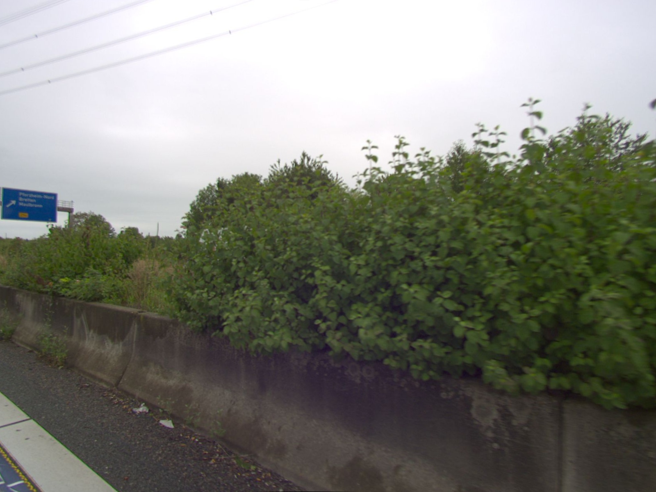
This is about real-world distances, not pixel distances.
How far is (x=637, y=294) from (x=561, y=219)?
0.47 meters

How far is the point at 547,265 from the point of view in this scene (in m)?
1.89

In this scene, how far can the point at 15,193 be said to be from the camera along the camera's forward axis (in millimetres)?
54374

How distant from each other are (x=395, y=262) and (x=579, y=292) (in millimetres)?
898

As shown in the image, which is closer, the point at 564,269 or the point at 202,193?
the point at 564,269

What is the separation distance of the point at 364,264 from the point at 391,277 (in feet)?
1.07

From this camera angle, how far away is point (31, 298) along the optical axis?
6495 mm

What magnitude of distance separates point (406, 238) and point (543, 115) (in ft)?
2.98

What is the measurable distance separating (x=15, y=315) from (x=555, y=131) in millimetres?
8356

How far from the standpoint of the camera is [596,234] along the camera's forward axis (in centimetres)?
173

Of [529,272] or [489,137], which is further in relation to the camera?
[489,137]

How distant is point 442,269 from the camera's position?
7.63ft

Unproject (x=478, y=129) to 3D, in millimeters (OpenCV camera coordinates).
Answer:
(928, -702, 2582)

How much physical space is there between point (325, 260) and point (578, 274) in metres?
1.35

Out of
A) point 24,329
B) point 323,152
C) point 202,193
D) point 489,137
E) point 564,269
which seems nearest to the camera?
point 564,269

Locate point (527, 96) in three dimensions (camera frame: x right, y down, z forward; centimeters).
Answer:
(101, -73, 213)

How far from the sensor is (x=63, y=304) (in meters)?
5.53

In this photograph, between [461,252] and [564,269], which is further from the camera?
[461,252]

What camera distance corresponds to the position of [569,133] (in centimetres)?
247

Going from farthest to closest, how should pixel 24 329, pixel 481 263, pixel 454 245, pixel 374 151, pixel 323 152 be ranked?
1. pixel 24 329
2. pixel 323 152
3. pixel 374 151
4. pixel 454 245
5. pixel 481 263

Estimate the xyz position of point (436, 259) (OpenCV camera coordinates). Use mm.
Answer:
(610, 72, 2341)

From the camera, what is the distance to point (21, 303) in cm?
682

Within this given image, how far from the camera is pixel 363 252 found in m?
2.68
